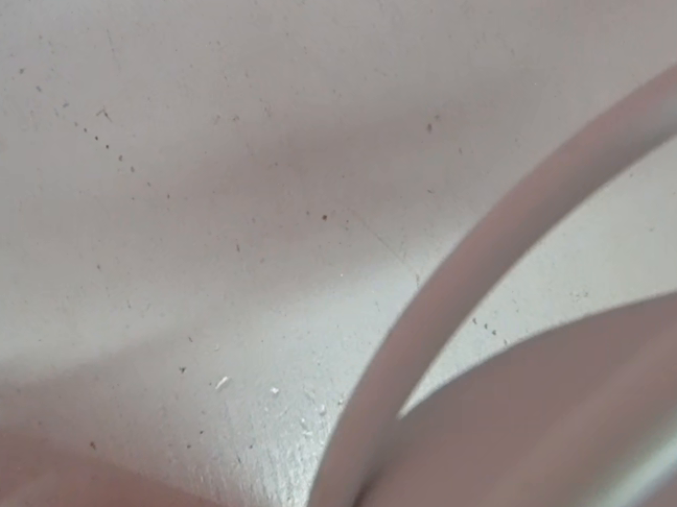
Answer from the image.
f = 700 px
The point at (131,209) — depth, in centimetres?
Looks like 22.5 cm.
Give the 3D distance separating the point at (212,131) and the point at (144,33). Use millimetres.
approx 36 mm
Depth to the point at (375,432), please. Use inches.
Somewhere near 3.3 in.
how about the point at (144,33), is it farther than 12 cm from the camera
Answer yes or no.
yes
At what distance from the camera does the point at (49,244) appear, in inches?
That's 8.5 in.
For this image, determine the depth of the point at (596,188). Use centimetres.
Its depth is about 8.0 cm.
